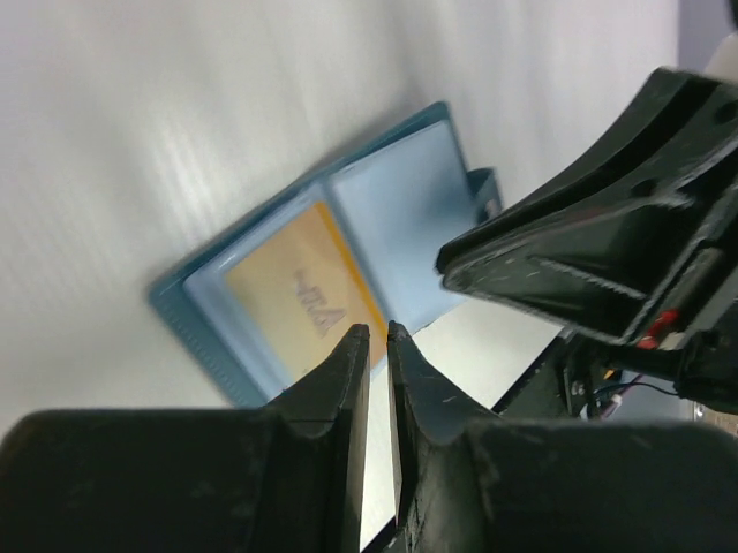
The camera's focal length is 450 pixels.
[request] Work out how far the spot at pixel (624,152) is from the camera's viewpoint.
1: 29 centimeters 2: 18 centimeters
[reply] 2
[request] Work out how far the spot at pixel (650,32) is from the camera's viewpoint.
1: 44 centimeters 2: 86 centimeters
[reply] 1
[request] Work out how far the spot at pixel (271,300) is from the camera's viewpoint.
1: 18 centimeters 2: 32 centimeters 3: 10 centimeters
[reply] 1
[request] Work out how far the spot at pixel (642,122) is from the camera's viewpoint.
1: 12 centimeters 2: 18 centimeters
[reply] 2
[request] Work out how far the spot at pixel (326,159) is from the camera's viewpoint.
1: 37 centimeters 2: 6 centimeters 3: 20 centimeters 4: 11 centimeters
[reply] 3
[request] Work out how far the spot at pixel (676,204) is from the camera's viewpoint.
1: 29 centimeters 2: 16 centimeters
[reply] 2
